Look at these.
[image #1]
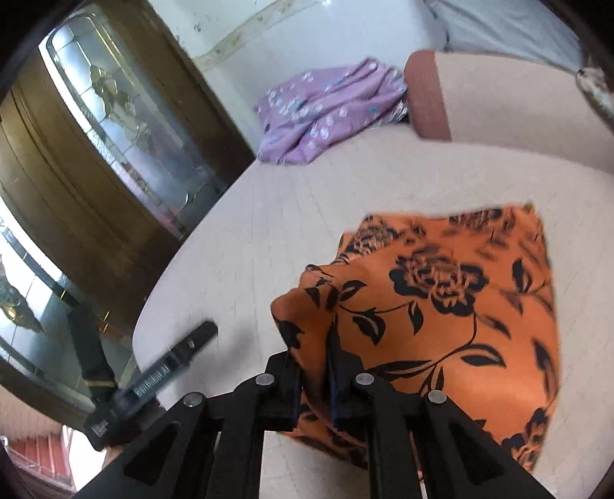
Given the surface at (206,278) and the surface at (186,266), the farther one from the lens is the surface at (186,266).
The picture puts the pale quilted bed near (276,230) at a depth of 43 centimetres.
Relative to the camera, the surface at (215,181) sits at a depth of 103 centimetres.
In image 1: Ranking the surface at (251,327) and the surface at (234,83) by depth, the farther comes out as the surface at (234,83).
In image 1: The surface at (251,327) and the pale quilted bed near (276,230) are 19 centimetres apart.
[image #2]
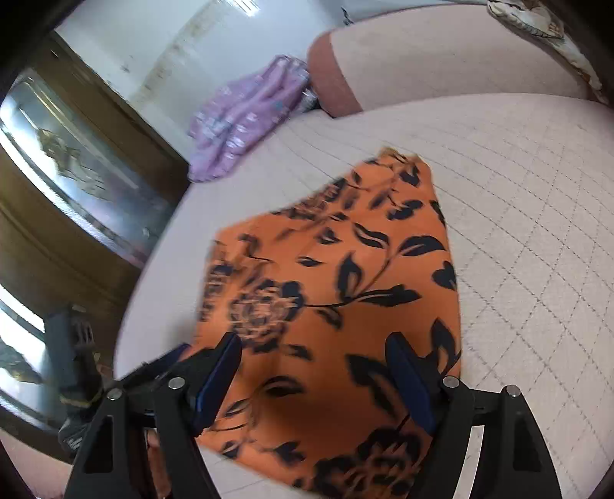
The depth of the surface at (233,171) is 54 centimetres.
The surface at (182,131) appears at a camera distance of 92 centimetres.
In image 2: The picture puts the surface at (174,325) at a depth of 32 centimetres.
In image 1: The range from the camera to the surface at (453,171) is 35 centimetres.
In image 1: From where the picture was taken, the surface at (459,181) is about 33 centimetres away.
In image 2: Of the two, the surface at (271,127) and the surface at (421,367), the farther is the surface at (271,127).
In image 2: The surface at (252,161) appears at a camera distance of 52 centimetres.
